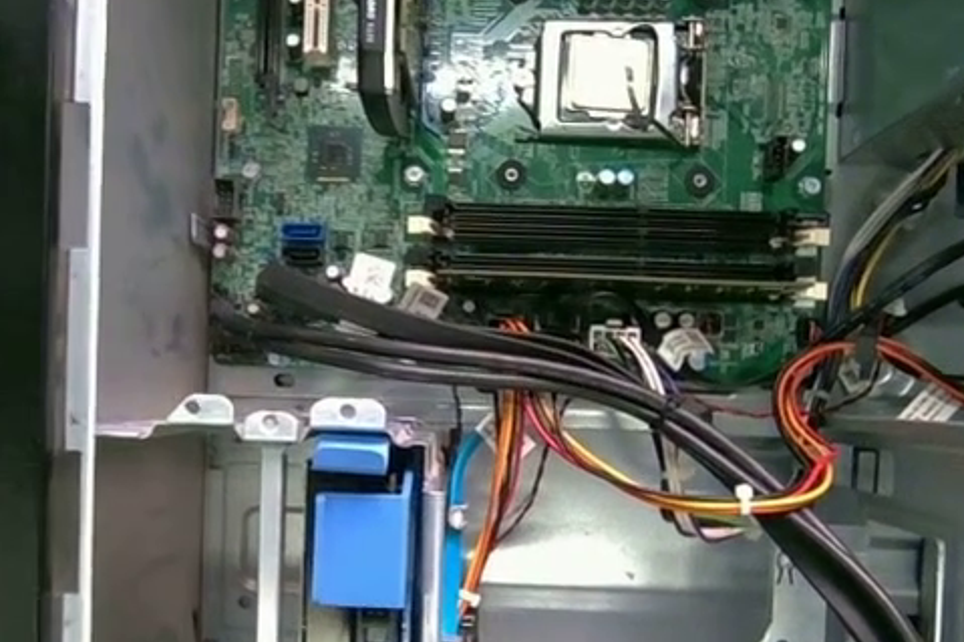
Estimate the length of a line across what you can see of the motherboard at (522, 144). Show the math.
Physical size ≈ 24.4 cm
Opposite edges: (217, 134), (827, 155)
Size in pixels = √((827 − 217)² + (155 − 134)²) = 610 px
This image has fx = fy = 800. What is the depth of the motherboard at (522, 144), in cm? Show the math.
Depth = focal length × physical size ÷ size in pixels = 800 × 24.4 ÷ 610 = 32.0 cm
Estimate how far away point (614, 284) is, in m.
0.291
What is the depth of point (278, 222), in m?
0.321
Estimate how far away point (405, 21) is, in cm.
24.9
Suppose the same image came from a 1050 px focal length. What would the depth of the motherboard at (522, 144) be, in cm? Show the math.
Depth = focal length × physical size ÷ size in pixels = 1050 × 24.4 ÷ 610 = 42.0 cm
